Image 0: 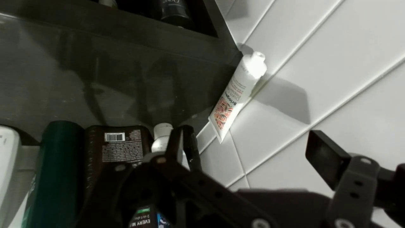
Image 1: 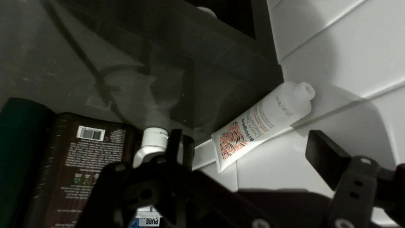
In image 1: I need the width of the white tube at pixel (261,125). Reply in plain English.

Probably around 3.1 centimeters.

